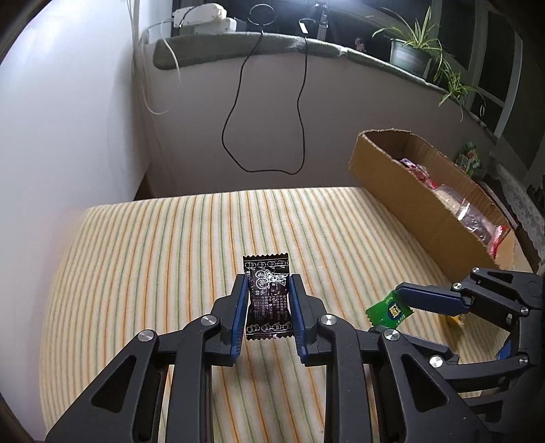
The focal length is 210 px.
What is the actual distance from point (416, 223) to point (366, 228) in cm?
6.4

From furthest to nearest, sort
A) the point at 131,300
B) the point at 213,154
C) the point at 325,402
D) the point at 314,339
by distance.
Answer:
1. the point at 213,154
2. the point at 131,300
3. the point at 325,402
4. the point at 314,339

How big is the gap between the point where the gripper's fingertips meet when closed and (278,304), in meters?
0.022

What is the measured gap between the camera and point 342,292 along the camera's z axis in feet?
0.505

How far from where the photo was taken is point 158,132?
1.351ft

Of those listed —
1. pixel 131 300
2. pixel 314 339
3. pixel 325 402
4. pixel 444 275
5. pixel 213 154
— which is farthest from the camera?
pixel 213 154

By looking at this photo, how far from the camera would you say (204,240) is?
6.92 inches

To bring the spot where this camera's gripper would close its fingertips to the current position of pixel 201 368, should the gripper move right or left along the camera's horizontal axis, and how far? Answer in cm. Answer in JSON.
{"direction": "left", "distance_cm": 2.1}

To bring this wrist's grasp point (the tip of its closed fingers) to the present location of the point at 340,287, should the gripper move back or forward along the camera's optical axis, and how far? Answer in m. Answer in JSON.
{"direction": "forward", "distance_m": 0.026}

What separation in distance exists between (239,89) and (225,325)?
17.90 inches

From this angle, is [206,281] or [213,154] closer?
[206,281]

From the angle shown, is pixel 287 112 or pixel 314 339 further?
pixel 287 112

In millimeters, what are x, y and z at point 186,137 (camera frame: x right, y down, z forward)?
(-193, -210, 438)

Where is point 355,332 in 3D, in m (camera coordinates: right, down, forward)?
(0.034, 0.041, 0.069)

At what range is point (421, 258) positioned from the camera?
18.2 centimetres

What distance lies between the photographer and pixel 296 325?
8.4cm

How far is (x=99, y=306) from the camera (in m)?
0.120

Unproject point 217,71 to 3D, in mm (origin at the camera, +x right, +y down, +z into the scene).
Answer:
(-107, -325, 343)

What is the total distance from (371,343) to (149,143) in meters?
0.555

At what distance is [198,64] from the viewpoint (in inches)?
12.73

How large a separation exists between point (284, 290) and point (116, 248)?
0.519ft

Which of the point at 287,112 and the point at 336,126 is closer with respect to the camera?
the point at 287,112

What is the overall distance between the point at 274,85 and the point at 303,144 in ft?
0.599

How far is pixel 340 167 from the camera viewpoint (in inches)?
23.33

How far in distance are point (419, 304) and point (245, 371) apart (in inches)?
5.02

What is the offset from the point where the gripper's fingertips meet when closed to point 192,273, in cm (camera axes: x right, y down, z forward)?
(-5.9, 0.2, 2.3)

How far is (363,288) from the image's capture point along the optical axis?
15.6 centimetres
